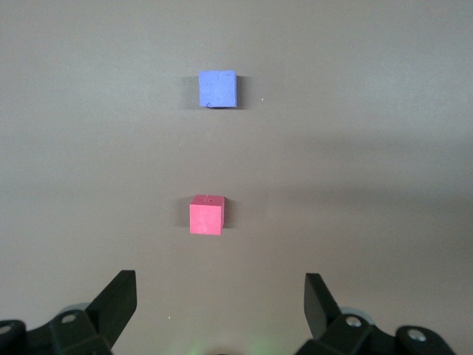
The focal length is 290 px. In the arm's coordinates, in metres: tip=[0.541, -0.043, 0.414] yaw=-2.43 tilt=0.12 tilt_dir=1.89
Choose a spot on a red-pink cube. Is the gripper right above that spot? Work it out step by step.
Red-pink cube: at (207, 214)
Spot straight below the gripper: (243, 170)
Offset right in the picture ≈ -0.067 m
Offset up in the picture ≈ -0.075 m
Picture right, in the arm's axes = (cos(yaw), sin(yaw)) = (cos(-2.43), sin(-2.43)) = (-0.757, -0.653)
Picture up, in the arm's axes = (-sin(yaw), cos(yaw)) = (0.653, -0.757)
Move = offset right × picture right + offset up × picture up = -0.067 × (-0.757, -0.653) + (-0.075) × (0.653, -0.757) = (0.002, 0.101) m
New position = tip + move = (0.541, -0.043) + (0.002, 0.101) = (0.543, 0.058) m
Length of the move = √(0.002² + 0.101²) = 0.101 m
Lined up (within 0.02 m)? 0.101 ≥ 0.02, so no
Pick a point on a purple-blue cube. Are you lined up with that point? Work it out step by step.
Purple-blue cube: at (217, 89)
Spot straight below the gripper: (243, 170)
Offset right in the picture ≈ -0.039 m
Offset up in the picture ≈ 0.150 m
Picture right, in the arm's axes = (cos(yaw), sin(yaw)) = (cos(-2.43), sin(-2.43)) = (-0.757, -0.653)
Picture up, in the arm's axes = (-sin(yaw), cos(yaw)) = (0.653, -0.757)
Move = offset right × picture right + offset up × picture up = -0.039 × (-0.757, -0.653) + 0.150 × (0.653, -0.757) = (0.127, -0.088) m
New position = tip + move = (0.541, -0.043) + (0.127, -0.088) = (0.668, -0.131) m
Length of the move = √(0.127² + (-0.088)²) = 0.155 m
Lined up (within 0.02 m)? 0.155 ≥ 0.02, so no
